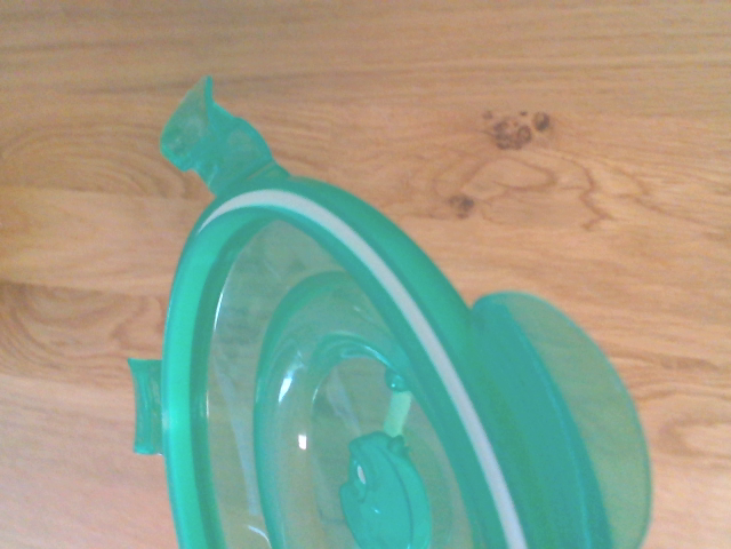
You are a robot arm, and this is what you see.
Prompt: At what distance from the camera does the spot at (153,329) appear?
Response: ~34.6 cm.

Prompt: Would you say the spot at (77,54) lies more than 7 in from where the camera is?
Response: Yes.

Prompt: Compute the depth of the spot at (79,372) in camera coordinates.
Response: ~35.4 cm.

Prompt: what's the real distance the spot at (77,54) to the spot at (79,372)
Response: ~16.0 cm.

